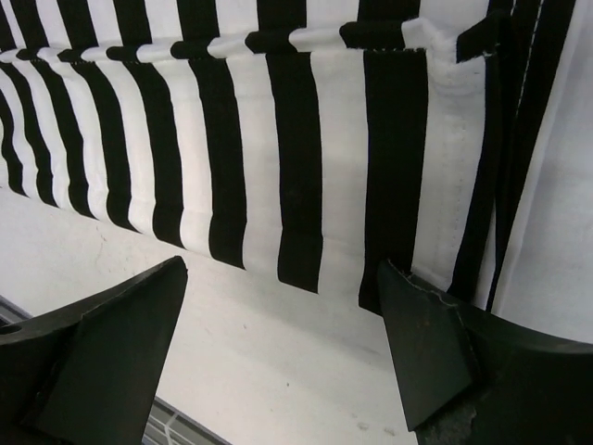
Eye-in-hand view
> Is the gap between the camera and the surface at (224,210) smaller than 0.4 metres? (yes/no)
Yes
> Tell me how far into the scene the surface at (53,337) sits, measured from the camera. (in metres)
Approximately 0.070 metres
> How far away does the surface at (100,208) sit from the point where this was shot (metres)?
Approximately 0.223 metres
> Estimate the distance from the camera to the surface at (358,169). (in metres)
Approximately 0.136 metres
> camera to the surface at (239,332) distance pls
(in metres)
Approximately 0.219 metres
> Looking at this photo, what's the depth of the surface at (268,20) (metres)?
Approximately 0.130 metres
> From where this photo was taken, how far away is the surface at (397,298) (metres)?
Approximately 0.126 metres
